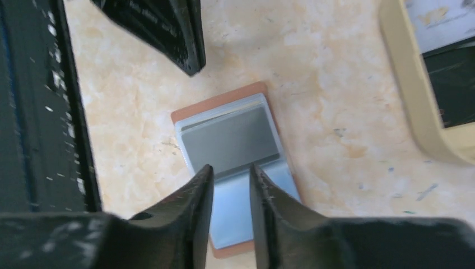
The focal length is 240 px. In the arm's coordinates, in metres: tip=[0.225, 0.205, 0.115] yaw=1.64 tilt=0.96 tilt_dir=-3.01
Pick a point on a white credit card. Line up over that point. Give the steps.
White credit card: pixel (442, 18)
Spot straight below the gripper: (240, 165)
Offset right in the image ≈ 0.194 m
Offset up in the image ≈ 0.140 m
Image right, in the arm's axes = (cos(yaw), sin(yaw)) = (cos(1.64), sin(1.64)) = (-0.069, 0.998)
Image up, in the arm's axes = (-sin(yaw), cos(yaw)) = (-0.998, -0.069)
Move = offset right × image right + offset up × image up = 0.194 × (-0.069, 0.998) + 0.140 × (-0.998, -0.069) = (-0.153, 0.184) m
Target = tip + move = (0.225, 0.205) + (-0.153, 0.184) = (0.072, 0.389) m
Length of the move = √((-0.153)² + 0.184²) = 0.239 m
Already lined up (within 0.02 m)? 0.239 ≥ 0.02, so no
